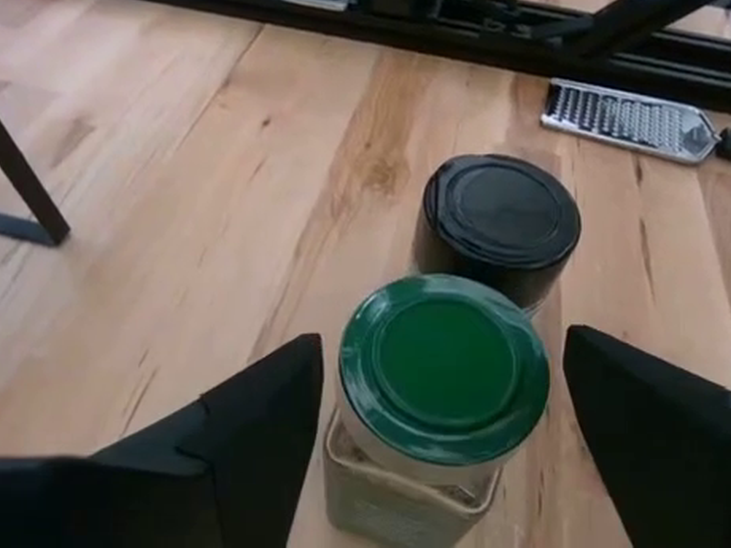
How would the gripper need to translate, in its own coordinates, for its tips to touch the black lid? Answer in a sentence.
Expressed in the hand's own frame, the displacement to the black lid is 1.8cm to the right, 2.3cm up and 4.2cm forward.
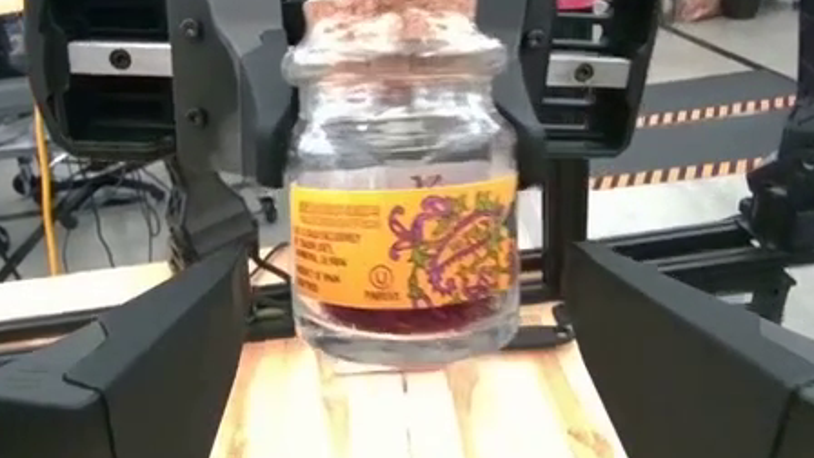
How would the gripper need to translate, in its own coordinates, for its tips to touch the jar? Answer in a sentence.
Expressed in the hand's own frame, the displacement to the jar is 0.3cm to the left, 2.7cm up and 1.4cm back.
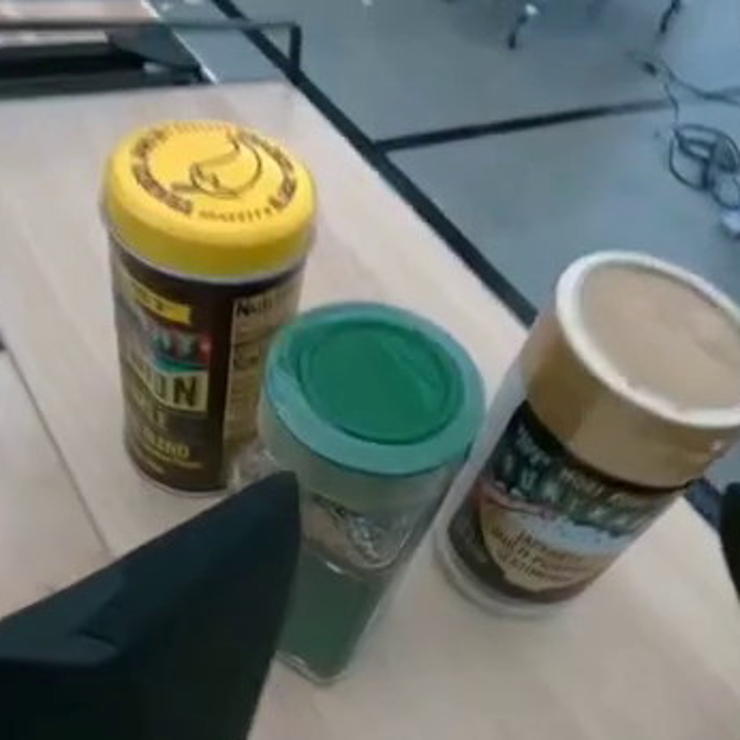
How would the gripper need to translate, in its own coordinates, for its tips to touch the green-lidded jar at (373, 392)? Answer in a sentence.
Expressed in the hand's own frame, the displacement to the green-lidded jar at (373, 392) is 2.6cm to the left, 0.7cm up and 3.2cm forward.
